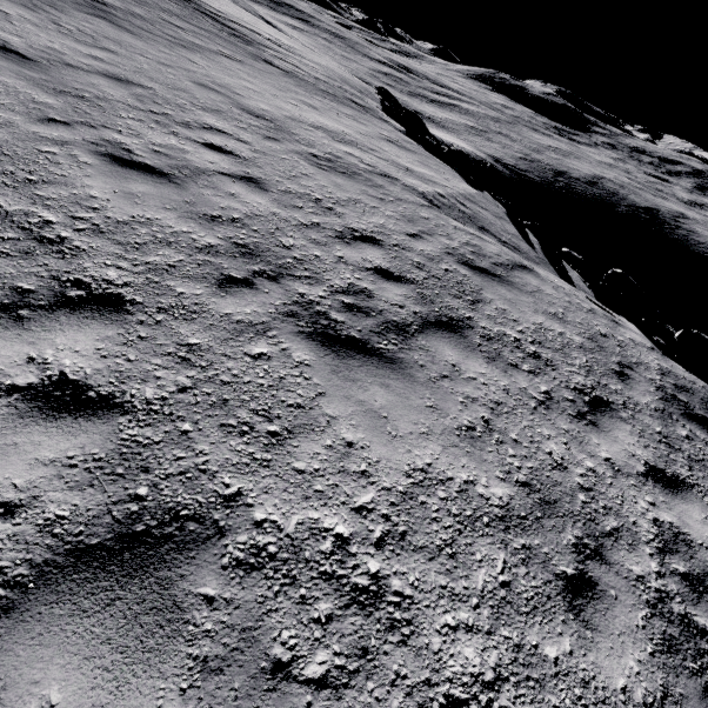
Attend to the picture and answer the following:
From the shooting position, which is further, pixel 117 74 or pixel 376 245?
pixel 117 74

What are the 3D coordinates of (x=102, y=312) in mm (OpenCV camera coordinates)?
(-2131, -357, 3158)

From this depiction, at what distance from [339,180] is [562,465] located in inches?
262

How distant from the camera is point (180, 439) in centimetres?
261

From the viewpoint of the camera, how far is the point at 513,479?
347 cm

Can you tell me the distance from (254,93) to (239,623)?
12652 millimetres

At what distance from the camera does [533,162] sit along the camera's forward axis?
253 feet

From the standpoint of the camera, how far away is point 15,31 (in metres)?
7.17

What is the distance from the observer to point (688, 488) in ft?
14.2

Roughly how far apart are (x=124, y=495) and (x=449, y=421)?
2750 mm

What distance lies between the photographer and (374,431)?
329cm

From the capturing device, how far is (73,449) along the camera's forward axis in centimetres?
232

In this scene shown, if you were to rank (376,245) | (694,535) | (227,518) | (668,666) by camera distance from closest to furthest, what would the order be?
(227,518) → (668,666) → (694,535) → (376,245)

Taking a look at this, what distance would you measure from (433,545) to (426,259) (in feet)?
15.8

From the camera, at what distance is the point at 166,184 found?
5125 mm

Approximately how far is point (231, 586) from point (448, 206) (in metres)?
10.0

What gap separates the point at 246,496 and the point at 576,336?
599 cm

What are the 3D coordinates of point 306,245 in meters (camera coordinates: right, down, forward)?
(-0.68, -1.54, 5.28)

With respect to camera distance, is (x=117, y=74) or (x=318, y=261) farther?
(x=117, y=74)

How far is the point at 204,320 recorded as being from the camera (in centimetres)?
351

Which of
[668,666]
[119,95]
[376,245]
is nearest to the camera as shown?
[668,666]

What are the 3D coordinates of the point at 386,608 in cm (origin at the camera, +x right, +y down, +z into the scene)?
(20, 155, 233)

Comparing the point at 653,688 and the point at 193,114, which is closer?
the point at 653,688
